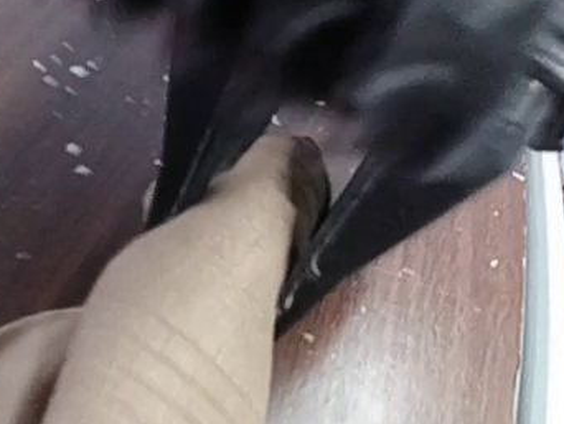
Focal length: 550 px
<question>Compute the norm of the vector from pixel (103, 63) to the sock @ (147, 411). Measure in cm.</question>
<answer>Straight line: 15.4 cm.</answer>
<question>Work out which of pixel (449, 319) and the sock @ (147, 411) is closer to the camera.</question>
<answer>The sock @ (147, 411) is nearer the lens.</answer>
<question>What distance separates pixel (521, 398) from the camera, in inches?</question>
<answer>Estimated at 6.5 in.</answer>
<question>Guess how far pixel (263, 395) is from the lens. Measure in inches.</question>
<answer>Around 4.2 in.</answer>
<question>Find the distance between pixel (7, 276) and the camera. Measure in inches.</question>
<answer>It's roughly 5.4 in from the lens.</answer>
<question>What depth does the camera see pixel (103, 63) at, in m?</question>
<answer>About 0.200 m from the camera.</answer>
